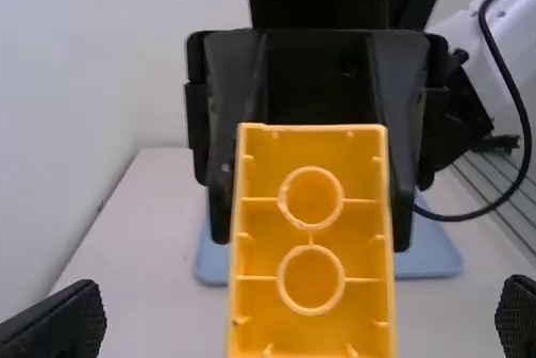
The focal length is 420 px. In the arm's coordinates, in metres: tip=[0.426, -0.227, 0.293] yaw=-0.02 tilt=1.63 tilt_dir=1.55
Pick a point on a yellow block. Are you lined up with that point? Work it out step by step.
Yellow block: pixel (313, 273)
Going straight down, the gripper lands at: (301, 300)
Offset right in the picture: about 0.003 m
Offset up in the picture: about -0.008 m (measured parallel to the ground, though from here the point appears above the landing spot)
Picture right, in the arm's axes = (cos(yaw), sin(yaw)) = (cos(-0.02), sin(-0.02)) = (1.000, -0.020)
Picture up, in the arm's axes = (-sin(yaw), cos(yaw)) = (0.020, 1.000)
Move = offset right * picture right + offset up * picture up = 0.003 * (1.000, -0.020) + (-0.008) * (0.020, 1.000) = (0.003, -0.008) m
Target = tip + move = (0.426, -0.227) + (0.003, -0.008) = (0.429, -0.235) m
Length of the move = sqrt(0.003^2 + (-0.008)^2) = 0.009 m
Lined up (within 0.02 m)? 0.009 < 0.02, so yes
